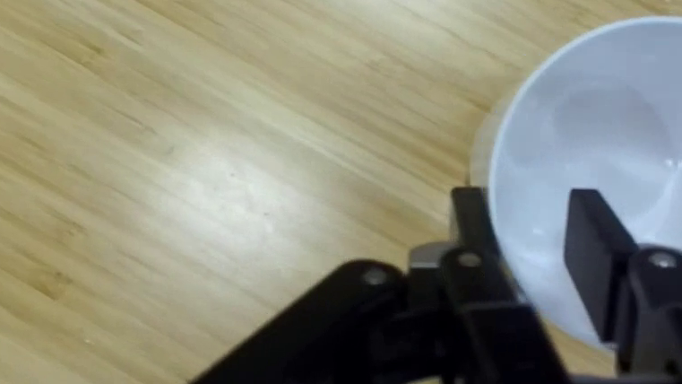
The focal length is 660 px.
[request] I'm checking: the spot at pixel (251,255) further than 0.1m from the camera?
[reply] yes
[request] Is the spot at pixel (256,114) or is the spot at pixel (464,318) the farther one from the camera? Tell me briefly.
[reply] Farther: the spot at pixel (256,114)
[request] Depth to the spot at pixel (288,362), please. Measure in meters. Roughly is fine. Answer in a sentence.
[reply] I'd estimate 0.10m.
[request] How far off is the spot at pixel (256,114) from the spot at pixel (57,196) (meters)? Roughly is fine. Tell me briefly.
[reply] Best guess: 0.07m.
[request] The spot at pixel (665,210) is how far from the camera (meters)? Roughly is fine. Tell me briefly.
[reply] Looks like 0.21m.
